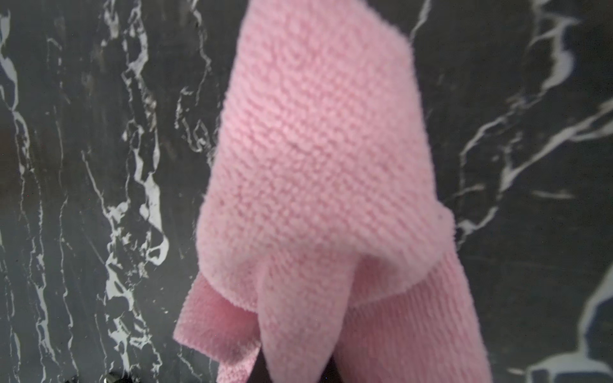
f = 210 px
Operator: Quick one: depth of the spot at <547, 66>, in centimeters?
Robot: about 6.6 cm
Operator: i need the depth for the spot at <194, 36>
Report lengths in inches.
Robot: about 4.1 in
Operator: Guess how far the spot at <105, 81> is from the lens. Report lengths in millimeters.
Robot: about 129 mm
